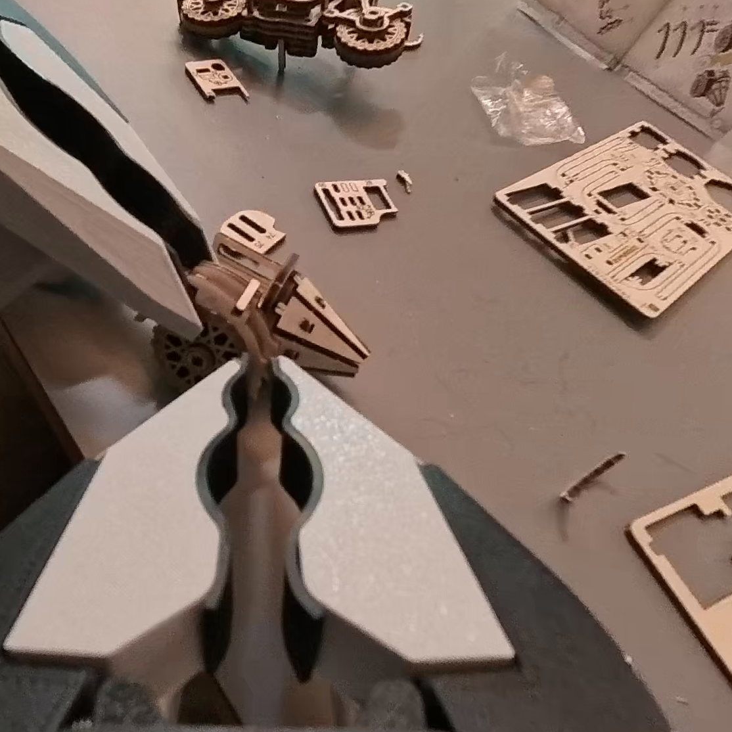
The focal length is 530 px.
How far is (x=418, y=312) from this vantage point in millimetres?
225

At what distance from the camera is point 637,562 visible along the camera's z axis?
18.9 cm

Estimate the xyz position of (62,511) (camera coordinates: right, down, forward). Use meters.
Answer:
(-0.048, 0.023, 0.074)

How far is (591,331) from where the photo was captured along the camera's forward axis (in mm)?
251

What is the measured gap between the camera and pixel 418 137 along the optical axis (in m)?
0.300

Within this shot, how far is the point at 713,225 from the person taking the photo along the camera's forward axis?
32.7cm

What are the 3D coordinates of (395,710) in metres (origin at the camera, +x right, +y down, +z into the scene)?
(0.003, 0.038, 0.057)

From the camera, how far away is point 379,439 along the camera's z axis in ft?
0.335

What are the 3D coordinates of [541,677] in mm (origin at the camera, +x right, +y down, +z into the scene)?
(20, 37, 64)

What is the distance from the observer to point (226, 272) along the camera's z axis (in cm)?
15.0

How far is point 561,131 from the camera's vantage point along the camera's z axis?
33.7cm

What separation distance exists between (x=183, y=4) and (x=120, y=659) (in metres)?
0.325

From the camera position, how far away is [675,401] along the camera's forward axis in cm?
24.2
